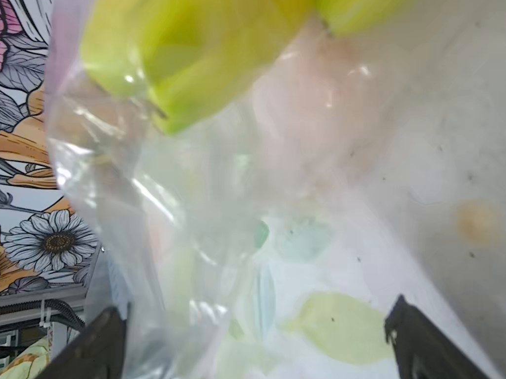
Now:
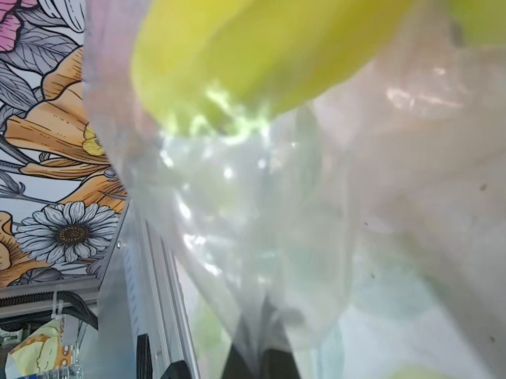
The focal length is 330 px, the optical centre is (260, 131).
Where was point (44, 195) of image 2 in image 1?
[31, 204]
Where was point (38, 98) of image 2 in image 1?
[23, 113]
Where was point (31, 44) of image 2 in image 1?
[17, 66]
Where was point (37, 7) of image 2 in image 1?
[22, 32]
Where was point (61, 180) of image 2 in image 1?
[46, 190]
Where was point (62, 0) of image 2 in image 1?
[44, 26]
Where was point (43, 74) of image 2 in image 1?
[28, 92]
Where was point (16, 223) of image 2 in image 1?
[5, 233]
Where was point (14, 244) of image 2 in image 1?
[2, 253]
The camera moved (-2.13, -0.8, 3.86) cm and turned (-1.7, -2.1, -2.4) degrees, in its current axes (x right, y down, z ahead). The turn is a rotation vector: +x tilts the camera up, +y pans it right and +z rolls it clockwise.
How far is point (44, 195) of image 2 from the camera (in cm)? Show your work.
In image 1: (31, 204)
Lens distortion: small
With the camera's turn undone = (31, 204) rotated by (1.7, 2.1, 2.4) degrees = (47, 183)
Disparity in y = 183 - 195 = -12 px
Pixels from centre = 183 - 131 = 52 px
Depth = (focal length * move down - pixels from centre * move ahead) / disparity = (330 * (-0.8) - 52 * 3.86) / (-12) = (-264 - 200.72) / (-12) = -464.72 / (-12) = 38.7 cm
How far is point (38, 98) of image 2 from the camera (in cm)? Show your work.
In image 1: (23, 113)
Lens distortion: small
With the camera's turn undone = (23, 113) rotated by (1.7, 2.1, 2.4) degrees = (41, 94)
Disparity in y = 94 - 98 = -4 px, too small to triangulate
Depth ~ 30.9 cm
